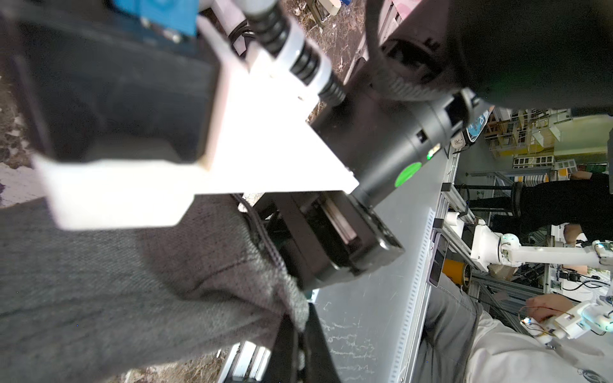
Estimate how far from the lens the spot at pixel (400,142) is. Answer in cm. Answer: approximately 9.1 cm
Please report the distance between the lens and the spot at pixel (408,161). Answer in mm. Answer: approximately 96 mm
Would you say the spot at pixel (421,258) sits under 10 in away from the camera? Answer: no
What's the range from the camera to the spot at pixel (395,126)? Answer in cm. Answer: approximately 9.0 cm
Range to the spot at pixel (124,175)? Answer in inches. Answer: approximately 1.8 in
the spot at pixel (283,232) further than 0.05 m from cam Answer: yes
